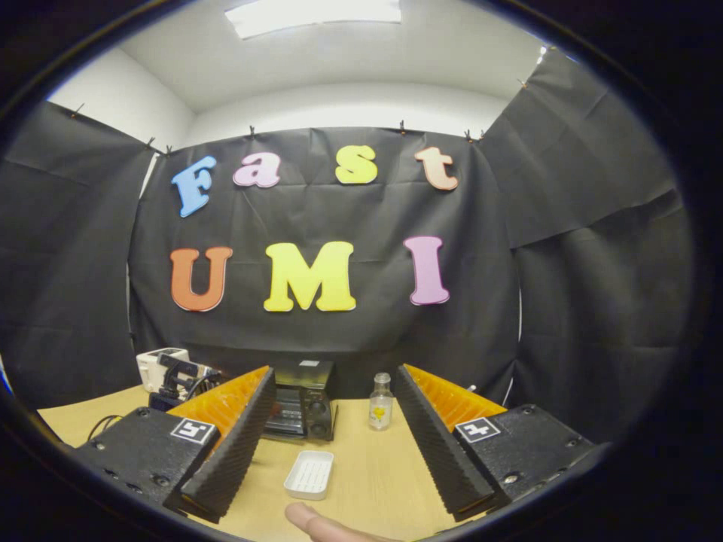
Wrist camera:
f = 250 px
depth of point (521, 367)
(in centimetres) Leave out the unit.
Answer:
79.4
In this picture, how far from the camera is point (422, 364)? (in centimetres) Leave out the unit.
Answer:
86.1
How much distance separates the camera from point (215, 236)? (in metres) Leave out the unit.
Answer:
0.898
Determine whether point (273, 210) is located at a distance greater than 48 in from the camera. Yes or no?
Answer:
No.
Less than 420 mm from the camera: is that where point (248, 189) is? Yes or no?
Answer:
No.
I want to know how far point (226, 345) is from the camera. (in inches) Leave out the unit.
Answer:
31.8
